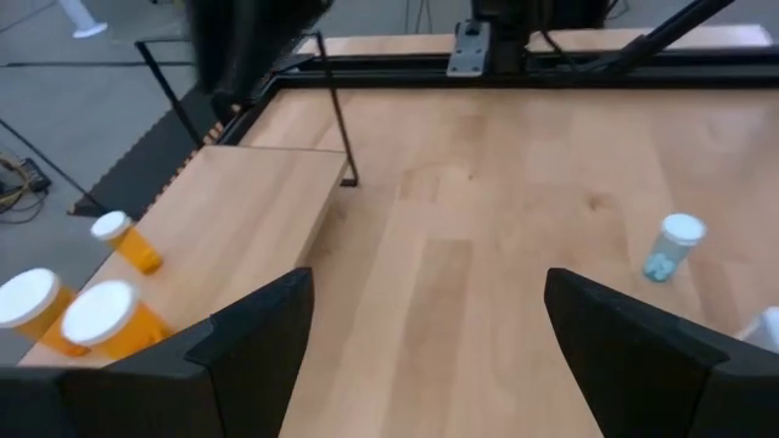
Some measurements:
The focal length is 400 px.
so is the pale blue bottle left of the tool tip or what No.
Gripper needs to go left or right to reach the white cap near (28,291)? Left.
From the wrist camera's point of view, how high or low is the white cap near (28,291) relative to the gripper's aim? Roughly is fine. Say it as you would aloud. Eighty-five millimetres down.
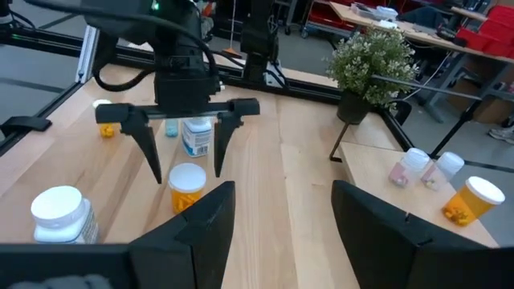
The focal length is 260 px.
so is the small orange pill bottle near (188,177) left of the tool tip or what Yes.
